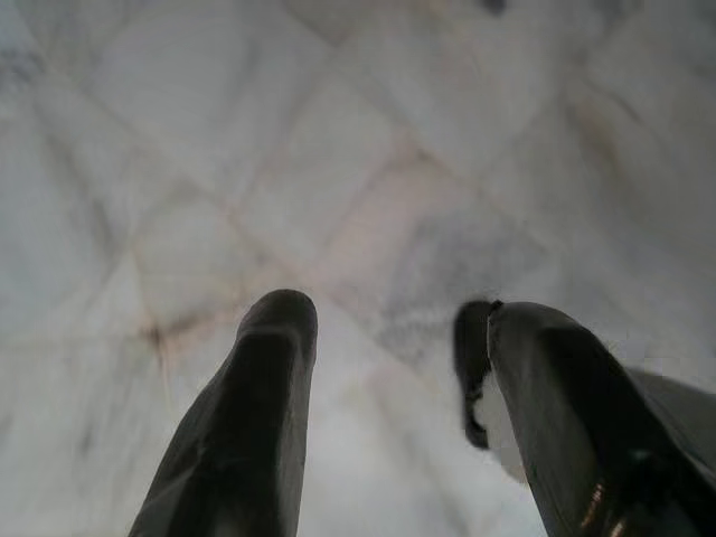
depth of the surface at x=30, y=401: 79 centimetres.
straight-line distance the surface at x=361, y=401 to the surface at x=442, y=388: 12 centimetres.
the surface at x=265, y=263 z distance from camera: 70 centimetres.
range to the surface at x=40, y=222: 81 centimetres.
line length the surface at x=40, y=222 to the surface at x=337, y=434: 64 centimetres.
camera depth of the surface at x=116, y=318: 75 centimetres.
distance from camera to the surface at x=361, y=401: 67 centimetres.
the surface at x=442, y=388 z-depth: 65 centimetres.
